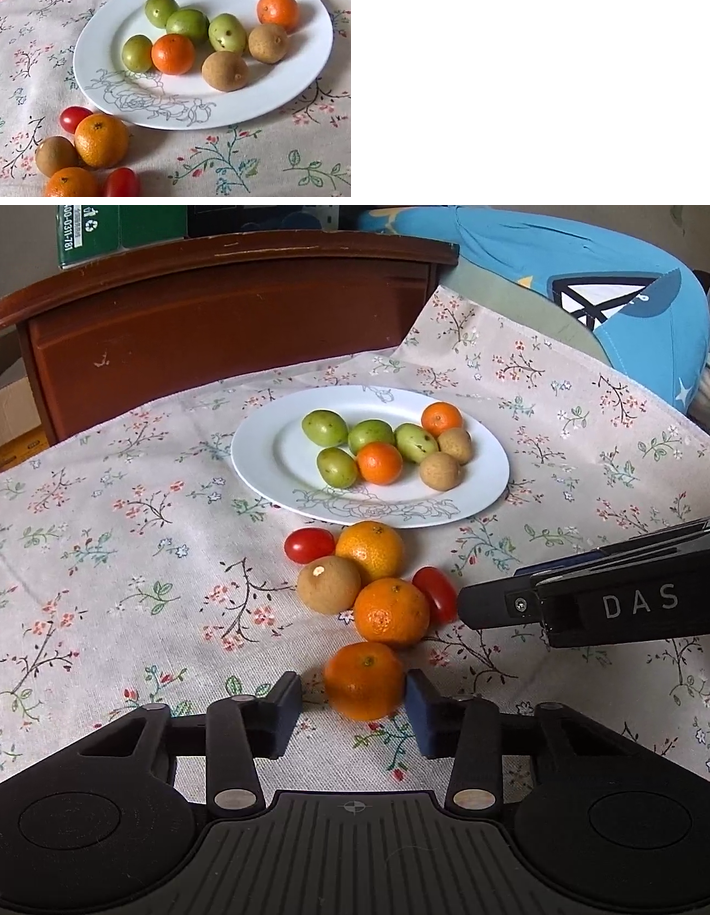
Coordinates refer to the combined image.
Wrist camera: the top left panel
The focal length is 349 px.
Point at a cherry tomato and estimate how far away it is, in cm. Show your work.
Location: (122, 187)
Edges: (104, 194), (139, 194)
Apparent span = 139 - 104 = 35 px
Physical span ~ 1.9 cm
Depth = focal length * physical span / apparent span = 349 * 1.9 / 35 = 18.9 cm
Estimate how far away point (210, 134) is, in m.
0.207
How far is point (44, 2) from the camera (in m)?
0.392
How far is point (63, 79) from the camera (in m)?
0.282
